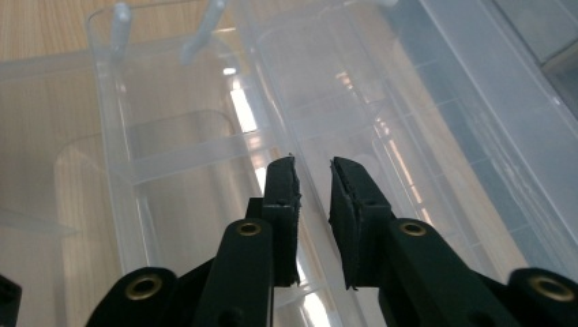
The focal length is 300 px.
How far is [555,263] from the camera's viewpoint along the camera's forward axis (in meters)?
0.304

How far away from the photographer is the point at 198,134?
30.9 cm

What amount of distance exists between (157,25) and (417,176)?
351 mm

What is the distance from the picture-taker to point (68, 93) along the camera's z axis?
30.8 centimetres

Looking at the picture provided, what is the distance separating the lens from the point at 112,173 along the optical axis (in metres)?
0.279

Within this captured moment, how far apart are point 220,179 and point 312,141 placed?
0.107 meters

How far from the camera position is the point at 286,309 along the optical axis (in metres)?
0.259

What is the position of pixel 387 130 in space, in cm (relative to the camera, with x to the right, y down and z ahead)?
(11.4, -3.8, 34.0)

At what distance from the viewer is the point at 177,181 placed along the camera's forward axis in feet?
0.945

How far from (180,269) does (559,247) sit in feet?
1.243

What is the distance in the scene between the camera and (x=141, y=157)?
0.292 meters

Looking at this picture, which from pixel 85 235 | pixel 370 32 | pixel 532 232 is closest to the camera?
pixel 85 235

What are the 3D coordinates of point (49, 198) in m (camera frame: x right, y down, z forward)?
(-0.219, 0.032, 0.270)

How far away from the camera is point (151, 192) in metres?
0.282

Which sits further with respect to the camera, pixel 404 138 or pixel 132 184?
pixel 404 138

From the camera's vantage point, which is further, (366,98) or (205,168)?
(366,98)

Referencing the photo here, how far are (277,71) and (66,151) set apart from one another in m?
0.234

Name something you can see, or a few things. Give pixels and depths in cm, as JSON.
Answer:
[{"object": "lid", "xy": [442, 102], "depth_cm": 36.5}]
